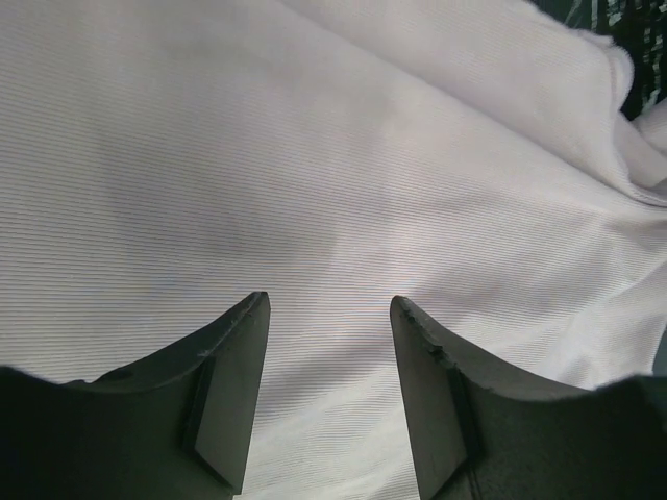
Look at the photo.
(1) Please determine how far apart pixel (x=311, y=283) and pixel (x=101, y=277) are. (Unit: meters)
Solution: 0.083 m
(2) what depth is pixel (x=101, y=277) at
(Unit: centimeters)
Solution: 14.3 cm
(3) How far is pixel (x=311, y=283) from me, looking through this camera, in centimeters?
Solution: 18.4 cm
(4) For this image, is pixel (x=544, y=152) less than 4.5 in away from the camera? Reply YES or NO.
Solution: NO
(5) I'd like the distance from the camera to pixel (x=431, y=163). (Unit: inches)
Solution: 7.8 in
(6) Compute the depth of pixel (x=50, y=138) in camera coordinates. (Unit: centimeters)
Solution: 12.6 cm
